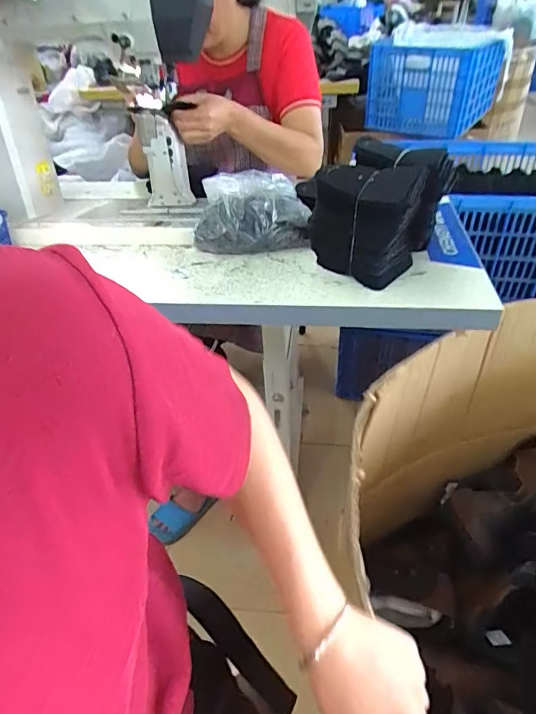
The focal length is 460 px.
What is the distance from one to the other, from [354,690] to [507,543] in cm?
83.0

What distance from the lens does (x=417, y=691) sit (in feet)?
1.162

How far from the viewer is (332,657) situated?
1.180 ft

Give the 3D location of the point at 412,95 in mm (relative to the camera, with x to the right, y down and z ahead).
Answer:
(532, -964, 1706)

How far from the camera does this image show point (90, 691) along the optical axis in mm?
217

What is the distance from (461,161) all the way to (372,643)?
1.483 m

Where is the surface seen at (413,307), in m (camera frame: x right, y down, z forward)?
(0.215, -0.074, 0.685)

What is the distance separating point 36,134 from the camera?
2.872 feet

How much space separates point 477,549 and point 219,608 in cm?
77.9

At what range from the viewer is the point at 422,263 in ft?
2.511

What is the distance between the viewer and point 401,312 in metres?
0.680

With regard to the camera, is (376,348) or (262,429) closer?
(262,429)

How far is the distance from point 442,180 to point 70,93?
5.501 ft

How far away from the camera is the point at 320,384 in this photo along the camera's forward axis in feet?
6.617

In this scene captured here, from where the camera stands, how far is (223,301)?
2.311ft

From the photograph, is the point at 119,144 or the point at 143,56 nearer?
the point at 143,56

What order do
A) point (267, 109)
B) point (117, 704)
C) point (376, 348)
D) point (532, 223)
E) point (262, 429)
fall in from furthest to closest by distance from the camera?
1. point (376, 348)
2. point (532, 223)
3. point (267, 109)
4. point (262, 429)
5. point (117, 704)

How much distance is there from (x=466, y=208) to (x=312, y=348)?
0.922 meters

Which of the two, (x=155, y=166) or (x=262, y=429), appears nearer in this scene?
(x=262, y=429)

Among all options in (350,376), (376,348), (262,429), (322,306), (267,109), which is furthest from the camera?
(350,376)

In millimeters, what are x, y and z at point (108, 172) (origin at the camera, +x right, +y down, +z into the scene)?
(-525, -609, 1524)

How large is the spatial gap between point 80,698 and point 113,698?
2.8 cm

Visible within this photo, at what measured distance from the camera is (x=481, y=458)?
101.6 cm
